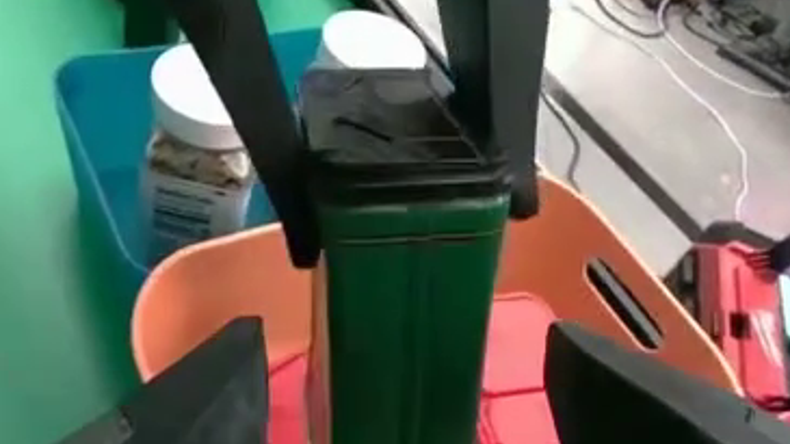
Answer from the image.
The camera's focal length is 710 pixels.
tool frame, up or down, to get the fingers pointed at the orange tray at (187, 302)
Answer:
down
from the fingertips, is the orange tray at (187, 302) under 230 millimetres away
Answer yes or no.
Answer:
yes
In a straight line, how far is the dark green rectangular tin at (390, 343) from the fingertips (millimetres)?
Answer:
approx 8 millimetres
